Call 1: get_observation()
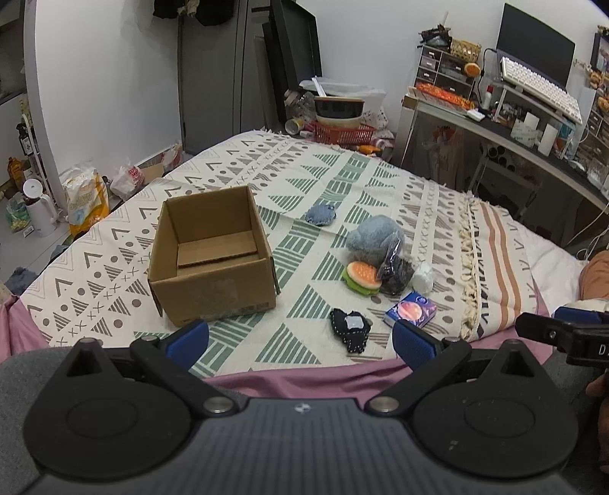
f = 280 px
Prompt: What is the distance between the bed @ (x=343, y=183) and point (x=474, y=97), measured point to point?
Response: 681 mm

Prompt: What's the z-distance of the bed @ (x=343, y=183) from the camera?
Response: 664 mm

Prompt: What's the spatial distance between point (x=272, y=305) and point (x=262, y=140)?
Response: 610 mm

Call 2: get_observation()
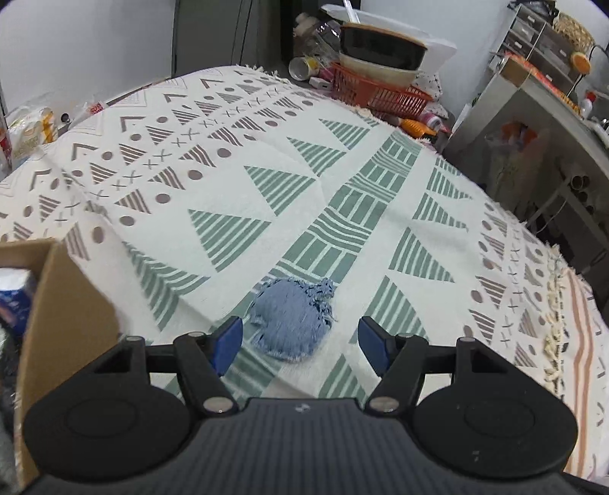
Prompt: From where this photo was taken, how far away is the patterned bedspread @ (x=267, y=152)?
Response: 315 mm

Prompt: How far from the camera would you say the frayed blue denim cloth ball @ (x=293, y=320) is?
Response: 178 mm

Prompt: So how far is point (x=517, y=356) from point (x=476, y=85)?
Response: 753 mm

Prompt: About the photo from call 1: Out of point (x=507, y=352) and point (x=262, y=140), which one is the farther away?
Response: point (x=262, y=140)

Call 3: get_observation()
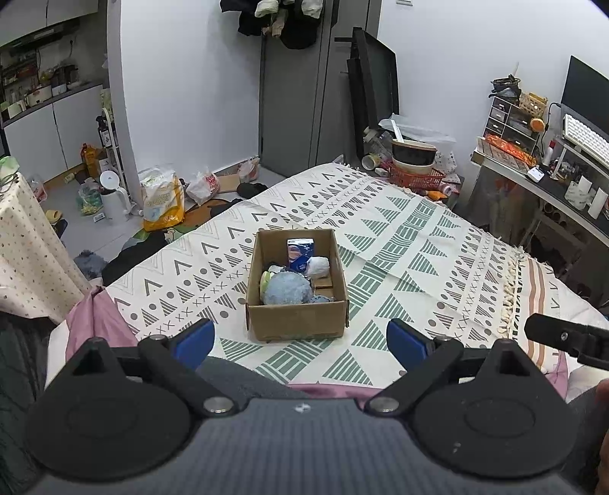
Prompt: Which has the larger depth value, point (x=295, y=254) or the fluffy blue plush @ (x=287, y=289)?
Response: point (x=295, y=254)

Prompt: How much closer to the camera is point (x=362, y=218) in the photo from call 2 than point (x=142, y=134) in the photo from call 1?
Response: 1075 mm

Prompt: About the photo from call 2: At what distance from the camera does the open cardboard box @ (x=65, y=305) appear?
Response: 104 mm

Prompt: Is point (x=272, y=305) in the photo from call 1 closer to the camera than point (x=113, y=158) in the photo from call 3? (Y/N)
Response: Y

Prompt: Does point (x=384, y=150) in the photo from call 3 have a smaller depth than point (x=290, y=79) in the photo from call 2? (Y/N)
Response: N

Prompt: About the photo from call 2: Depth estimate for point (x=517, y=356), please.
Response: 228 mm

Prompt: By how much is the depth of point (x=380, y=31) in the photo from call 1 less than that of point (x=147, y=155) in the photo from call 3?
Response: 390 mm

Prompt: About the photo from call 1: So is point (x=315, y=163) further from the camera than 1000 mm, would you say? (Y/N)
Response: N

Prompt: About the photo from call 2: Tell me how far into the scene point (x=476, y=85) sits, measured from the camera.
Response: 596 mm

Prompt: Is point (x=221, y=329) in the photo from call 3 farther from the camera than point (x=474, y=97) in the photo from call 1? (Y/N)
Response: N

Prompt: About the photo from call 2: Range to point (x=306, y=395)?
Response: 167 mm

